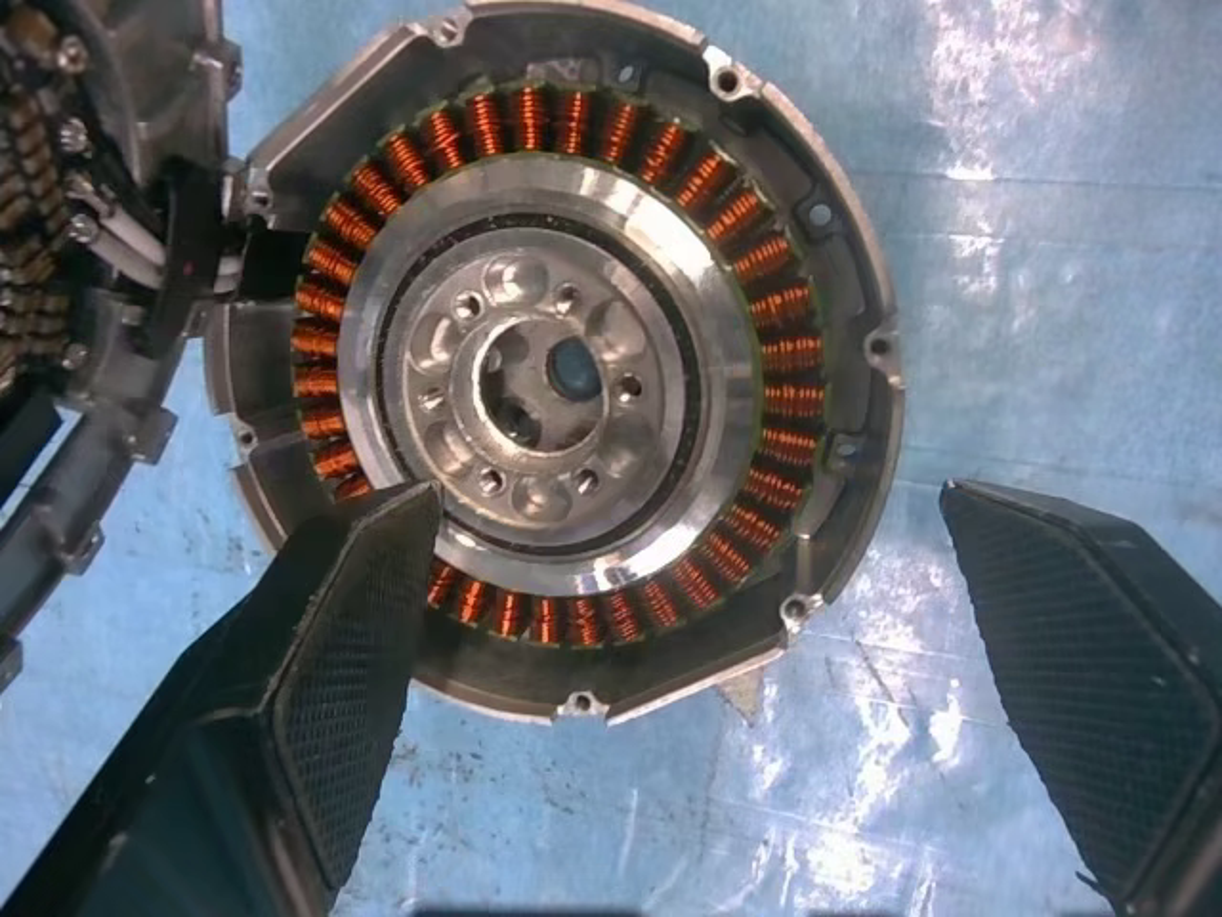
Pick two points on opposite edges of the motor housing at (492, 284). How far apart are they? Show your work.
Physical span ≈ 9.2 cm
Edge pixels: (310, 102), (816, 608)
Span in pixels = √((816 − 310)² + (608 − 102)²) = 716 px
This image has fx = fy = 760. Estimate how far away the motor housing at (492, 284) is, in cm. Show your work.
Distance from the camera = focal length × physical span ÷ span in pixels = 760 × 9.2 ÷ 716 = 9.8 cm
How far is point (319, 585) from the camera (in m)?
0.069
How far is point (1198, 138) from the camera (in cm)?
9.6
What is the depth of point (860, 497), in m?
0.095
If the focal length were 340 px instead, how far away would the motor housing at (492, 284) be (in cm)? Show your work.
Distance from the camera = focal length × physical span ÷ span in pixels = 340 × 9.2 ÷ 716 = 4.4 cm
